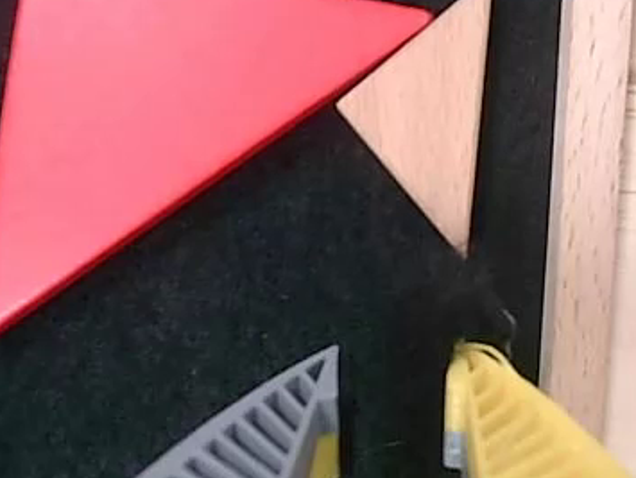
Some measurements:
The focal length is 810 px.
Can you tell how far the red triangle at (142, 117) is from the camera? (Unit: millimeters) Roughly is fine. Roughly 136 mm
From this vantage point, how far off is the wooden triangle at (429, 128)? (Unit: millimeters) Roughly is fine. Roughly 135 mm
distance from camera to pixel (171, 59)? (Unit: millimeters) Roughly is fine. Roughly 135 mm
distance camera pixel (429, 151)
(Unit: millimeters) Roughly is fine. Roughly 135 mm
Is pixel (174, 174) in excess of 300 mm from the lens? No
